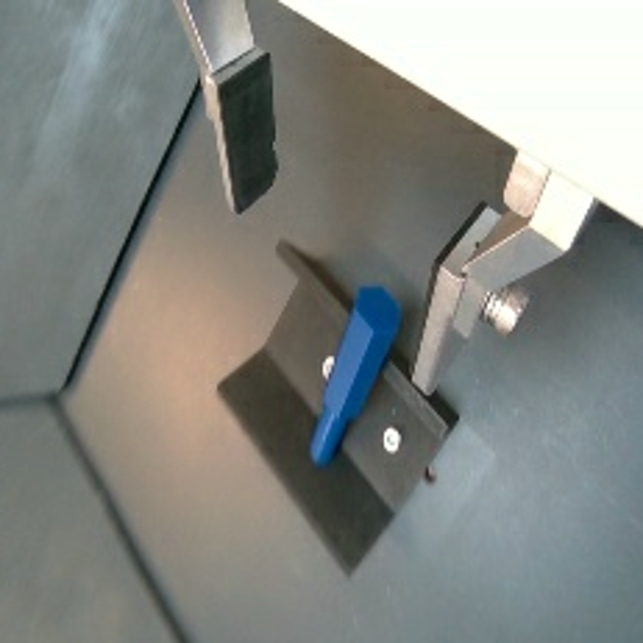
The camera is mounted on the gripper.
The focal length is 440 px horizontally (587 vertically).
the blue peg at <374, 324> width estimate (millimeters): 20
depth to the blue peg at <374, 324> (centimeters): 18.7
